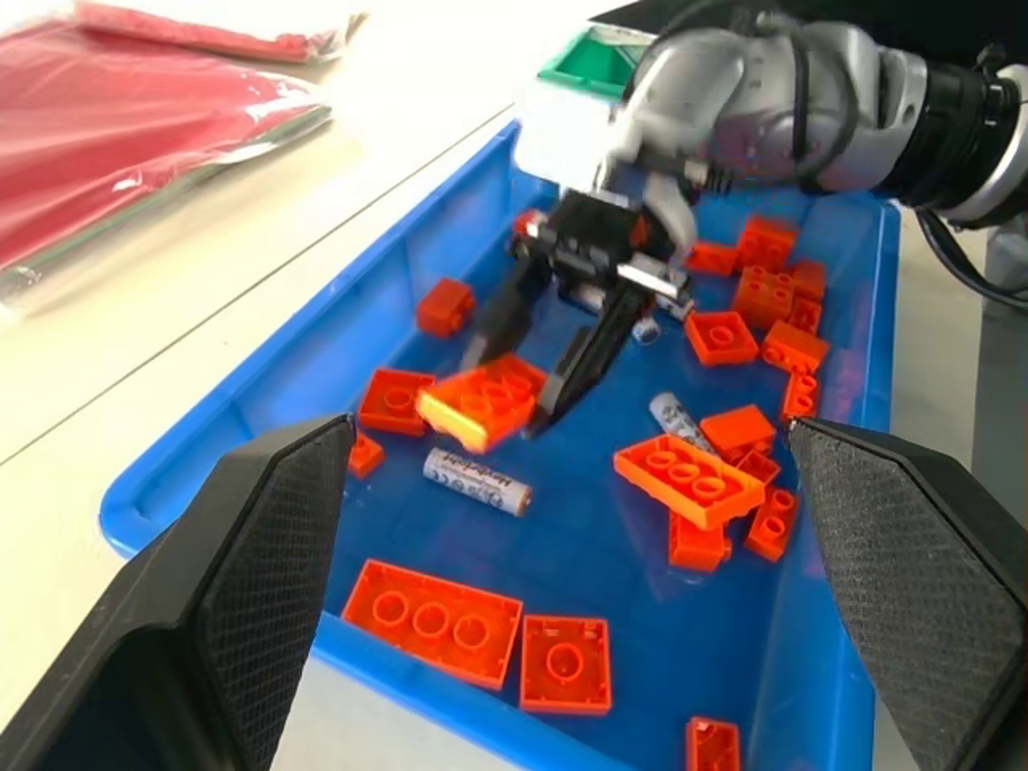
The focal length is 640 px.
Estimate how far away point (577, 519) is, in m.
0.262
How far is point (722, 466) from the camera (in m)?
0.247
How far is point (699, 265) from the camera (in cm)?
38.1
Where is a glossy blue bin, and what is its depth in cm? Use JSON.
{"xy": [744, 643], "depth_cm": 22.9}
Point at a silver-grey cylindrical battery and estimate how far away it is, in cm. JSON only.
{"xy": [461, 474], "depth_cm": 26.3}
